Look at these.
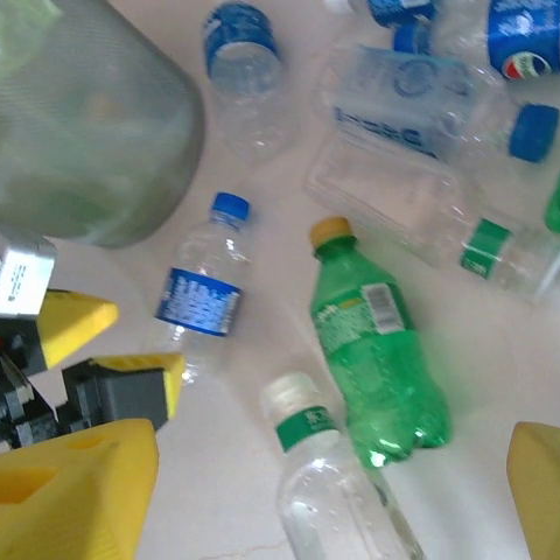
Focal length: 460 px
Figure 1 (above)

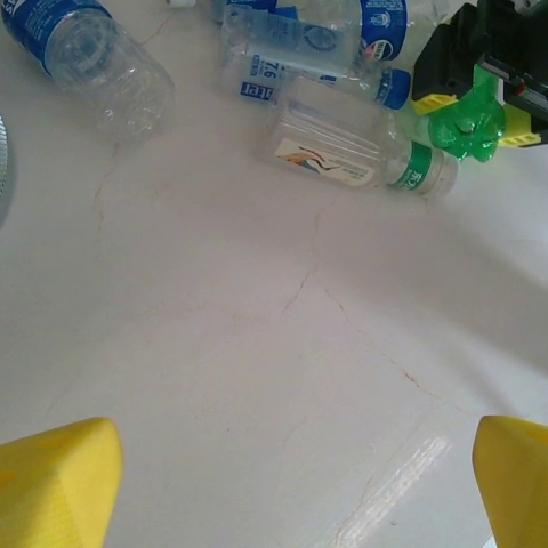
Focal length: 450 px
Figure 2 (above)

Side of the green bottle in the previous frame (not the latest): right.
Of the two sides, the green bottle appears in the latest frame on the right.
